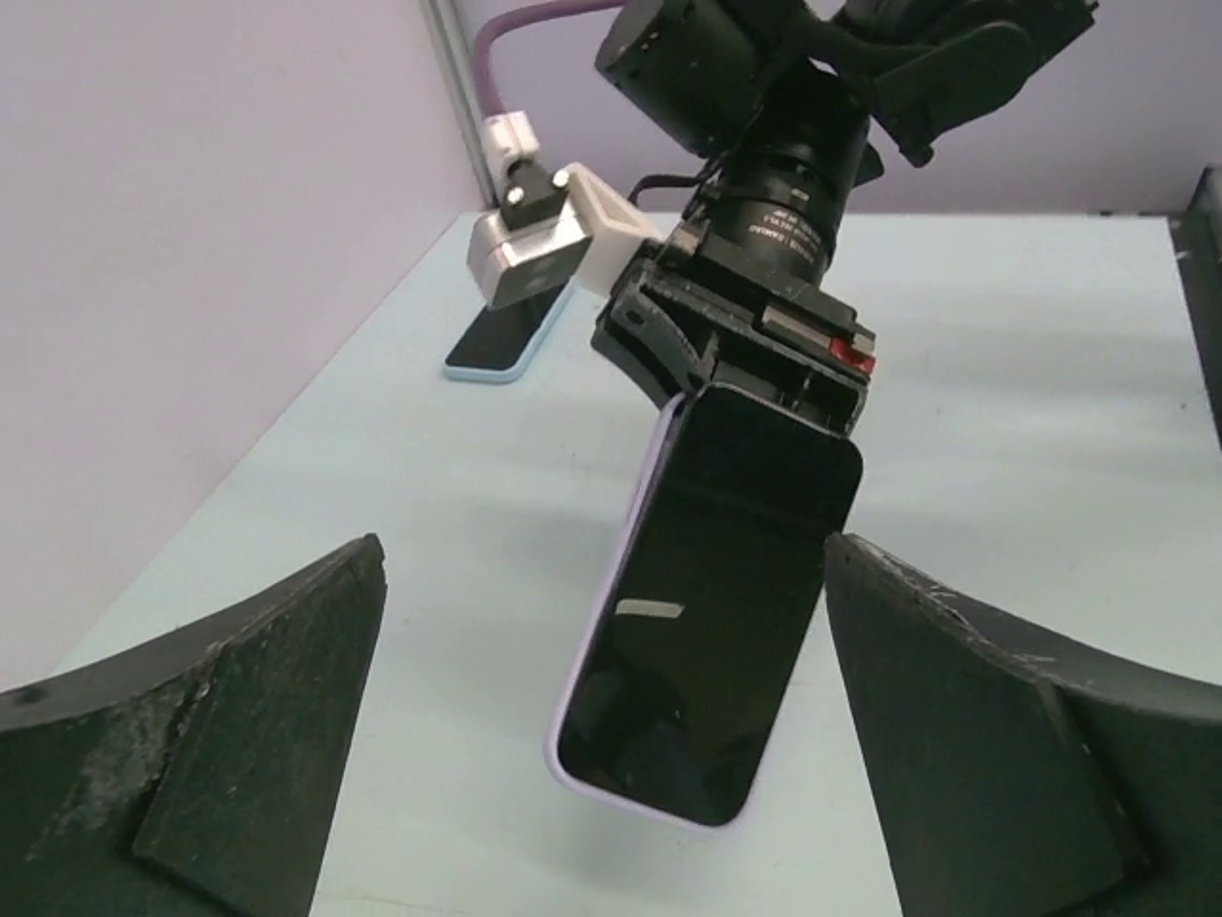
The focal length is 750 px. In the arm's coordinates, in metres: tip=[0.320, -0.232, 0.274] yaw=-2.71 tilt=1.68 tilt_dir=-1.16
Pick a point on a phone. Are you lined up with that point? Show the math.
Phone: at (673, 698)
Spot straight below the gripper: (703, 816)
Offset right in the image ≈ -0.004 m
Offset up in the image ≈ 0.029 m
Image right, in the arm's axes = (cos(yaw), sin(yaw)) = (cos(-2.71), sin(-2.71)) = (-0.908, -0.418)
Image up, in the arm's axes = (-sin(yaw), cos(yaw)) = (0.418, -0.908)
Move = offset right × image right + offset up × image up = -0.004 × (-0.908, -0.418) + 0.029 × (0.418, -0.908) = (0.016, -0.025) m
Goal = tip + move = (0.320, -0.232) + (0.016, -0.025) = (0.336, -0.257) m
Distance to move = √(0.016² + (-0.025)²) = 0.030 m
Lined up (within 0.02 m)? 0.030 ≥ 0.02, so no
